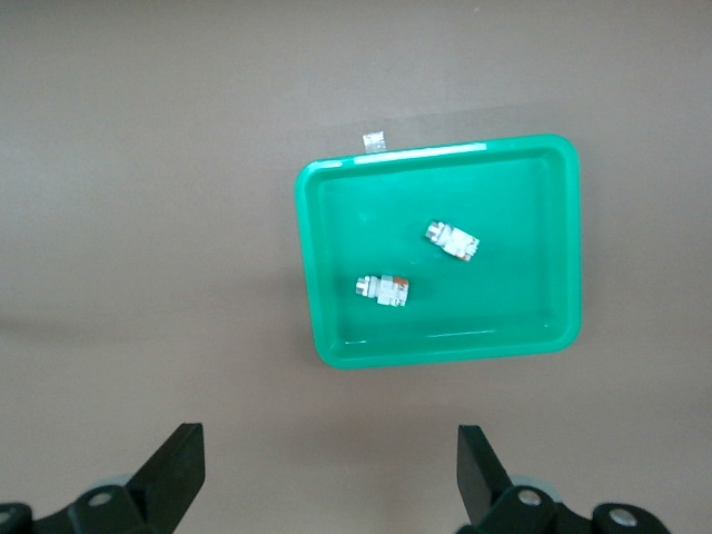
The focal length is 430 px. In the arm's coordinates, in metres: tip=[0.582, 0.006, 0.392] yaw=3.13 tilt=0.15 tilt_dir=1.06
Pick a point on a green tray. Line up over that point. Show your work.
Green tray: pixel (334, 199)
Where the gripper would land: (373, 252)
Error right in the image ≈ -0.049 m
Error up in the image ≈ 0.068 m
Image right, in the arm's axes = (cos(yaw), sin(yaw)) = (cos(3.13), sin(3.13)) = (-1.000, 0.012)
Image up, in the arm's axes = (-sin(yaw), cos(yaw)) = (-0.012, -1.000)
Move = error right × image right + error up × image up = -0.049 × (-1.000, 0.012) + 0.068 × (-0.012, -1.000) = (0.048, -0.069) m
New position = tip + move = (0.582, 0.006) + (0.048, -0.069) = (0.630, -0.063) m
Length of the move = √(0.048² + (-0.069)²) = 0.084 m
Lined up already (within 0.02 m)? 0.084 ≥ 0.02, so no
